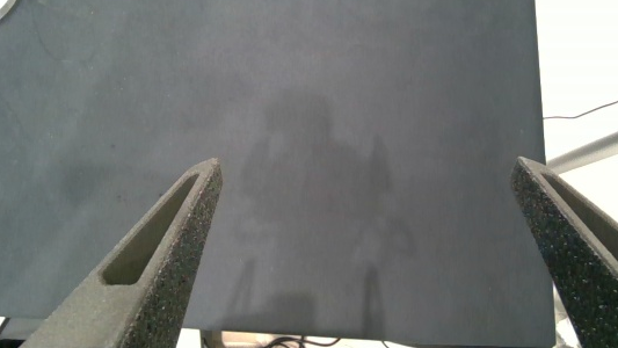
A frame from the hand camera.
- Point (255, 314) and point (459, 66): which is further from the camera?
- point (459, 66)
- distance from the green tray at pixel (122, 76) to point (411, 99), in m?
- not visible
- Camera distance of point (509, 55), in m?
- about 0.404 m
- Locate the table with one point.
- (303, 82)
